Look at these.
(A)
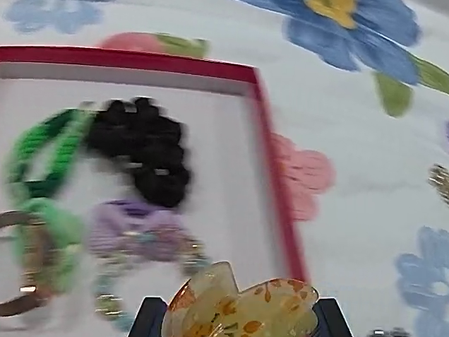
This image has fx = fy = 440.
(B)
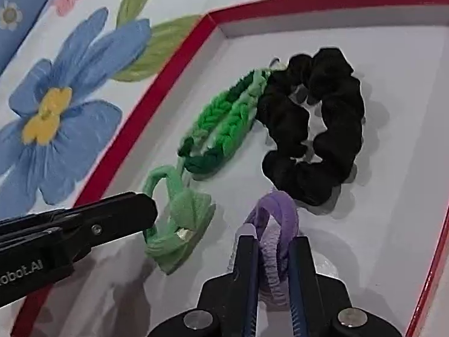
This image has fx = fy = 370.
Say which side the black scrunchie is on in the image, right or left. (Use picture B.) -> right
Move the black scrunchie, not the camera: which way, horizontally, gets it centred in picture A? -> right
